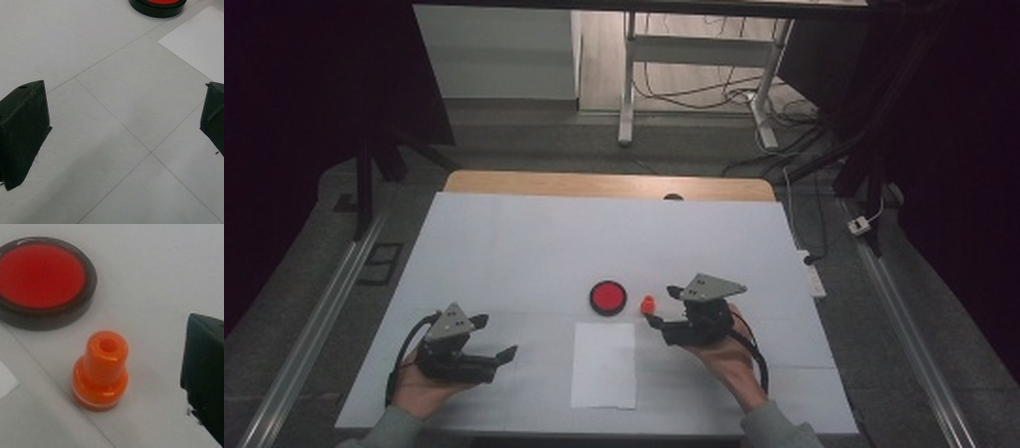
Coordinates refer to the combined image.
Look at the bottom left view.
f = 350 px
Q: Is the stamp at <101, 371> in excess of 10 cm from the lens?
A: Yes
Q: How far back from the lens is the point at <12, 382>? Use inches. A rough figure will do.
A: 7 in
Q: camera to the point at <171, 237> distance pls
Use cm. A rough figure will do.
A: 27 cm
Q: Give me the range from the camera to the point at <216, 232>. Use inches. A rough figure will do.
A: 11 in
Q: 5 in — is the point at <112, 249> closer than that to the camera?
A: No
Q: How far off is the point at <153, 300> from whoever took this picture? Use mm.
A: 224 mm
